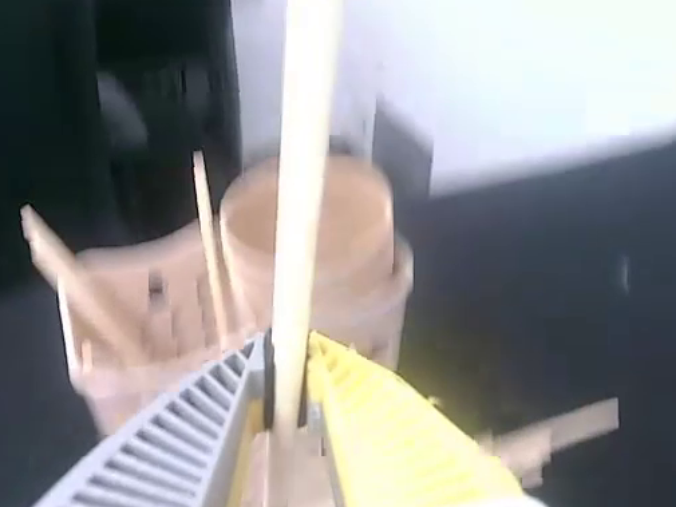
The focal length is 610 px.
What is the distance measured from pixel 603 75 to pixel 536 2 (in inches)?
5.92

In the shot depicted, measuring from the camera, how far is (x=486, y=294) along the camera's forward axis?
547mm

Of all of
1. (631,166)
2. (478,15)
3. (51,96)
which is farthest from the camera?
(478,15)

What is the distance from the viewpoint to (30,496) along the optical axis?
1.243ft

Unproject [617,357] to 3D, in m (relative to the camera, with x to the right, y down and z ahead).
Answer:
(0.222, 0.083, 0.488)

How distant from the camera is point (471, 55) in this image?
3.349ft

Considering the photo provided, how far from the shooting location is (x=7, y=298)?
20.63 inches

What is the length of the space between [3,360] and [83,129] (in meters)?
0.263

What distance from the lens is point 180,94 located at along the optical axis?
150.6 centimetres

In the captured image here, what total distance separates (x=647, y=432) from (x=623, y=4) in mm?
572

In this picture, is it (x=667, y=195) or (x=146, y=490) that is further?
(x=667, y=195)

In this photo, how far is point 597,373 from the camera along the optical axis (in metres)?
0.475

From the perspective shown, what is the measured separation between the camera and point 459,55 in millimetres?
1048

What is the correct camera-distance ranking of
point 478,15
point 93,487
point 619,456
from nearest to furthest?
point 93,487
point 619,456
point 478,15

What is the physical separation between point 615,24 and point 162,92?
3.499 feet

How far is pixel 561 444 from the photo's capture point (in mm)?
422

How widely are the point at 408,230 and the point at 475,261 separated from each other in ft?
0.259

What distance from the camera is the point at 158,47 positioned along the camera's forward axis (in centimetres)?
142.7

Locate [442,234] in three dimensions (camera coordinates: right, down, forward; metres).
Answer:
(0.107, -0.019, 0.623)

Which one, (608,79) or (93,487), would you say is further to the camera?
(608,79)

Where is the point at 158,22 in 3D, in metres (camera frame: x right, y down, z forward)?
(-0.416, -0.537, 1.397)

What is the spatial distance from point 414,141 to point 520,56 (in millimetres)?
348

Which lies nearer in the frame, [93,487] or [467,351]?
[93,487]
